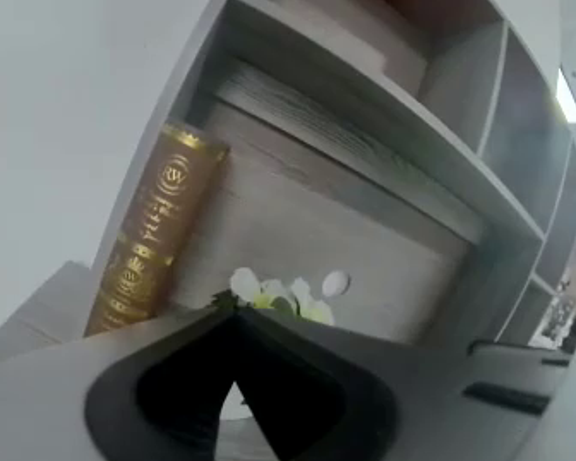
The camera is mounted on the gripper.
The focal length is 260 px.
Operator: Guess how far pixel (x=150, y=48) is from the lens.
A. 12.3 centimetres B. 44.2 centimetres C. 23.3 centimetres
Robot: C
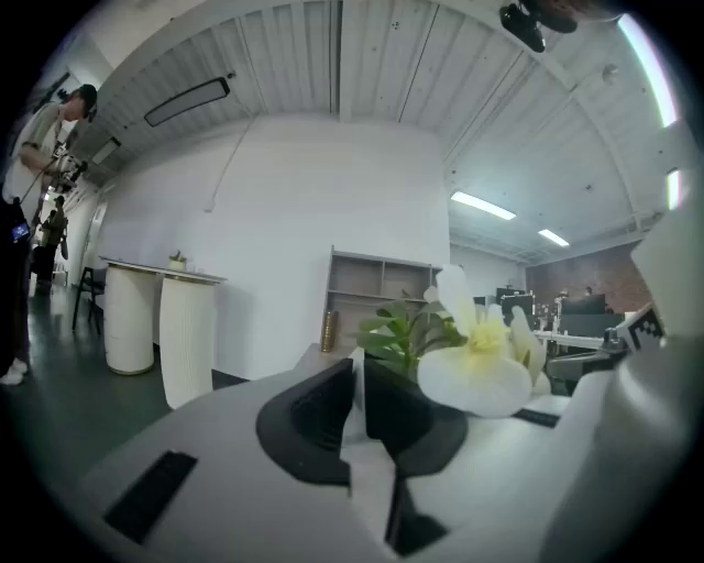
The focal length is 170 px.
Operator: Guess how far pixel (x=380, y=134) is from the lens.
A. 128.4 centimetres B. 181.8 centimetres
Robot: A
